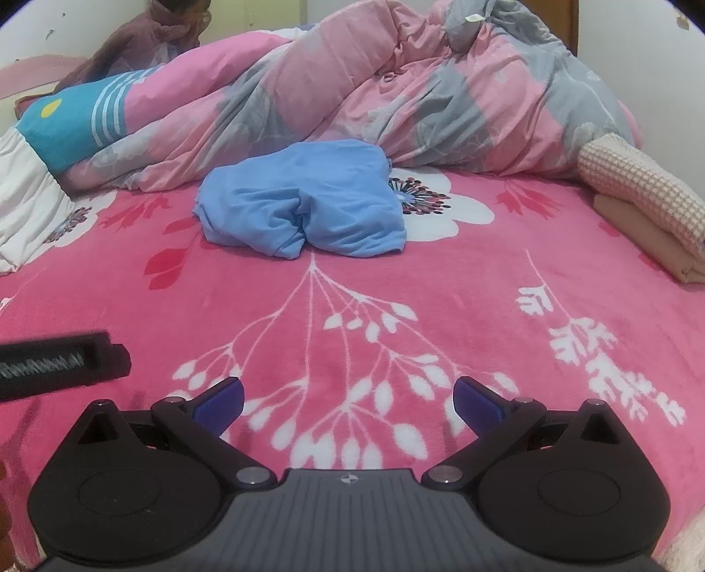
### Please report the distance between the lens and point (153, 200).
43.9 cm

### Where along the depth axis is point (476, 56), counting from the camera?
45.3 cm

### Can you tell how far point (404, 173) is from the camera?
47.1 cm

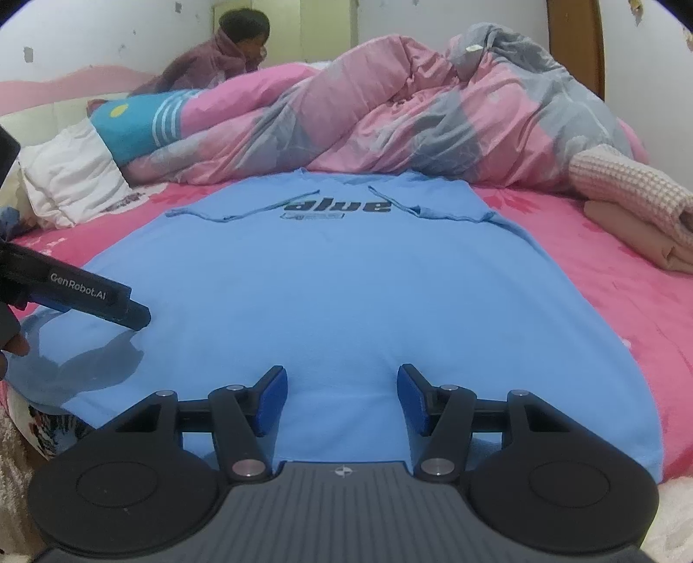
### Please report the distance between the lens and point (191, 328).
18.4 cm

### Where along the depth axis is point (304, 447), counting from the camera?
12.0 cm

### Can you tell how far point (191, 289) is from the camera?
22.6 cm

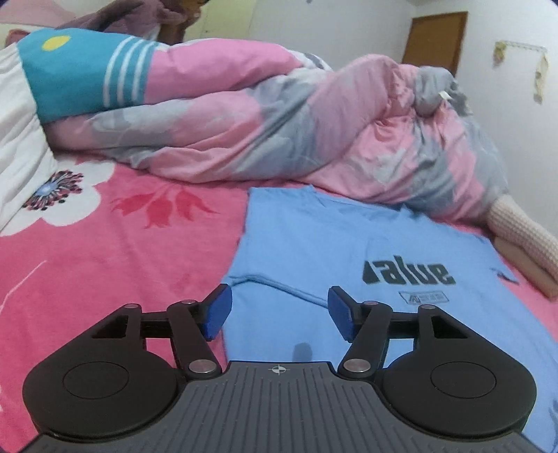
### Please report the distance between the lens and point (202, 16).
135.9 cm

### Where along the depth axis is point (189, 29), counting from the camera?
139.8 cm

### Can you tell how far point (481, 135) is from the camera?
62.2 cm

